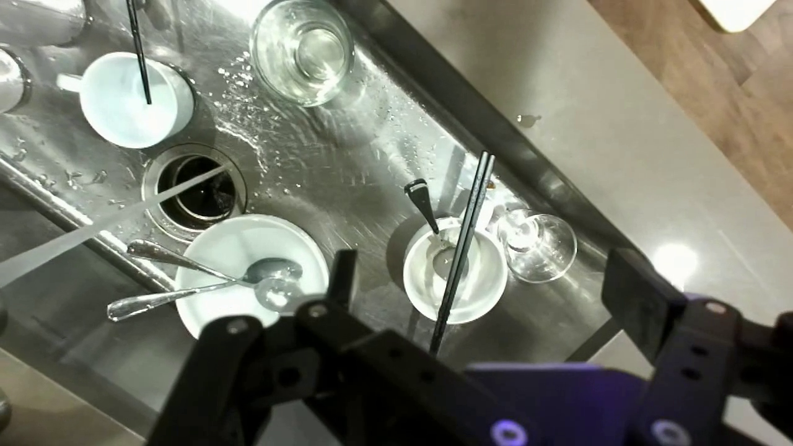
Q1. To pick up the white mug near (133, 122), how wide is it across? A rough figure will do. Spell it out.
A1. Nine centimetres.

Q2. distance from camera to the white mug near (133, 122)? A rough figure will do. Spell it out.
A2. Forty-four centimetres.

